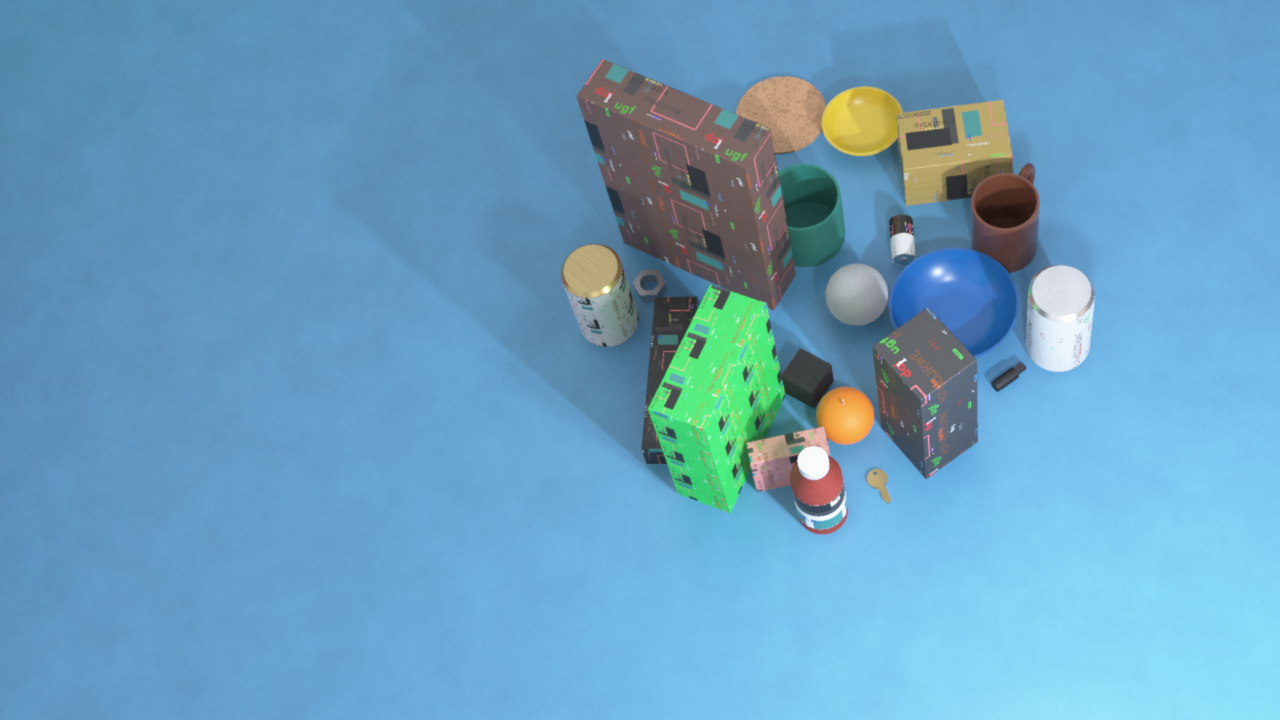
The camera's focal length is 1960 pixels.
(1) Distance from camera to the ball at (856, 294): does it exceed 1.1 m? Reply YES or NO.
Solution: YES.
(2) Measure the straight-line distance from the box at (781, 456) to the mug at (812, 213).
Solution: 0.33 m or so.
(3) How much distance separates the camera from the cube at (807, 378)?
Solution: Somewhere near 2.07 m.
